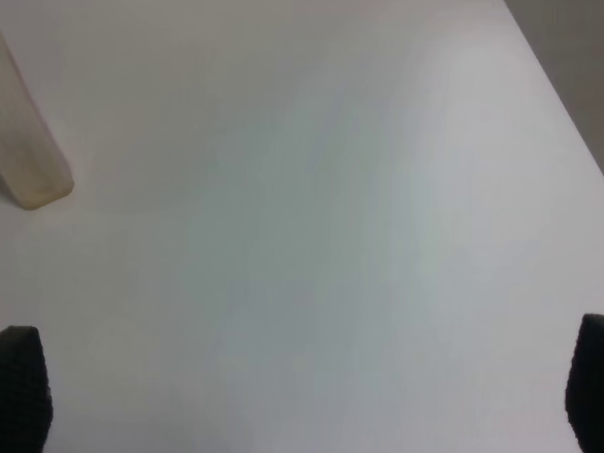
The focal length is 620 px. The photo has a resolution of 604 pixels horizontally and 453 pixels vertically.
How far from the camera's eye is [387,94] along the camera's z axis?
1.887 feet

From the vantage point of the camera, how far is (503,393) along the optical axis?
0.40 m

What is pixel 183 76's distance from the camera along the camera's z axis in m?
0.59

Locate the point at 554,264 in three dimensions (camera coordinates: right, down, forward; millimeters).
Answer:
(184, 28, 459)

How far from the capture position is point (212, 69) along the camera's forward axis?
1.968ft

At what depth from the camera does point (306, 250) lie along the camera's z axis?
468 mm

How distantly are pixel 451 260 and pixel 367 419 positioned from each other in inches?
5.45

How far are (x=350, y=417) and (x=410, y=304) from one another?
9.3 cm

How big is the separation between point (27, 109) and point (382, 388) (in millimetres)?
317

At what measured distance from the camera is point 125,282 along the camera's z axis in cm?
45.1

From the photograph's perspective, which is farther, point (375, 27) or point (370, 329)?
point (375, 27)

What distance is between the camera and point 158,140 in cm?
54.0

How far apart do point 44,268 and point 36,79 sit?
0.743 feet

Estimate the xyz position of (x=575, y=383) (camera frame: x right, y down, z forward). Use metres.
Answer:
(0.053, 0.030, 0.123)

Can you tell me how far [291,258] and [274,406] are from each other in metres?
0.11

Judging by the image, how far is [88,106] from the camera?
0.57 metres

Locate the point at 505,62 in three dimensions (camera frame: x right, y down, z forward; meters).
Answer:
(0.194, -0.157, 0.602)

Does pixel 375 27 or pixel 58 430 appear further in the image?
pixel 375 27

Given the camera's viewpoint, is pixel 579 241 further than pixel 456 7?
No

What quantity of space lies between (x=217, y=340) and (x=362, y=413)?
10.8 centimetres

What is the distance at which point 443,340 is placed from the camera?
0.42 metres
